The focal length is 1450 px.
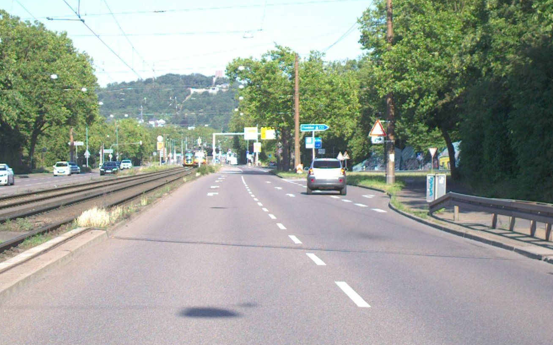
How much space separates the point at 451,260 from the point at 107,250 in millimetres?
5343

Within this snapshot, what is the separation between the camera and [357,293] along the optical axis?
1610 centimetres

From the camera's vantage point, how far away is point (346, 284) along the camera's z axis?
17.2 m

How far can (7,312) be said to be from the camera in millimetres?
13270

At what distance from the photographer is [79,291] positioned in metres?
15.6

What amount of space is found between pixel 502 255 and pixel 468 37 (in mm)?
56791

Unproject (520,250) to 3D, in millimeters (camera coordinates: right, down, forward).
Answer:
(4137, 1322, 24621)

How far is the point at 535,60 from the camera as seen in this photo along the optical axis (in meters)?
43.5

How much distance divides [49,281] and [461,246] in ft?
36.7

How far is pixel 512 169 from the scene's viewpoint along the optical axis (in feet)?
180

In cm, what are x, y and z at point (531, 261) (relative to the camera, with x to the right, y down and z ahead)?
(399, 139, 2275)

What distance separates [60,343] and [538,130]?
112ft

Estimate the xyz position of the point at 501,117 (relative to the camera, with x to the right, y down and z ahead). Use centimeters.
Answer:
(857, -207, 5522)

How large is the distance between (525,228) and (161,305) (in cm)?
1635

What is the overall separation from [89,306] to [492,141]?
4719cm

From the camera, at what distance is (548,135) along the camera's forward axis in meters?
42.1

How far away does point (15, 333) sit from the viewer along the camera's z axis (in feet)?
38.9

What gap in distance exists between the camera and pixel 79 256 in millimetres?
19803
